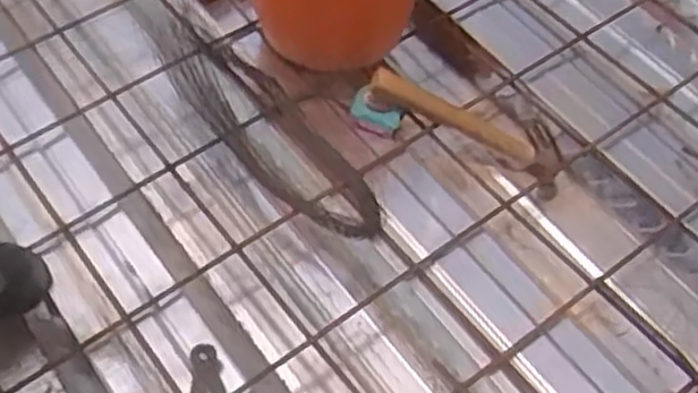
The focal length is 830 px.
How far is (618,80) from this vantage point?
46.23 inches

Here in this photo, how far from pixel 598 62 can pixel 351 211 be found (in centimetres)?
44.7

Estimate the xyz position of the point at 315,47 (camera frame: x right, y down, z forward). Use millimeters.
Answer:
(-45, -201, 1126)

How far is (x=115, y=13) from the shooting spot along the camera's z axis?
126.0 centimetres

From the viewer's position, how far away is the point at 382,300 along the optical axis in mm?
1029

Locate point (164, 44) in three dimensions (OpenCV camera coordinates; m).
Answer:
(-0.256, -0.211, 1.170)

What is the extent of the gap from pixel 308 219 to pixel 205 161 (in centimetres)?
17.4

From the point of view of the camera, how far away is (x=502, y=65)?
118.4cm

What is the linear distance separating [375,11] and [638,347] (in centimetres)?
54.1

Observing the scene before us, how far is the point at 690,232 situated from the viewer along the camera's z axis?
1023 mm

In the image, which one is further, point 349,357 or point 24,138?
point 24,138

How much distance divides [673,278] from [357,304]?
1.316ft

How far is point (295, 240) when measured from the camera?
1.09 meters

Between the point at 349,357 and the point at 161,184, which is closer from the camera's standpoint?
the point at 349,357

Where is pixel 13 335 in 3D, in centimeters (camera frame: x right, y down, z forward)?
(-39.4, 16.4, 98.9)

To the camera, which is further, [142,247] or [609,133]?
[609,133]

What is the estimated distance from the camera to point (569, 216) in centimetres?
108.9

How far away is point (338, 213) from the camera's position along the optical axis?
3.395 feet

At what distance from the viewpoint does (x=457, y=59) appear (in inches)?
48.23

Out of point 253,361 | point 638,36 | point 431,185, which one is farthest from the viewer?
point 638,36

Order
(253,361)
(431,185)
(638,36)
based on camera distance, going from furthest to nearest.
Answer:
1. (638,36)
2. (431,185)
3. (253,361)

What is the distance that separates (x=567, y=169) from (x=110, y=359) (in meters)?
0.63

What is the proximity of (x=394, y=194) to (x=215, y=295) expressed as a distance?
0.830 ft
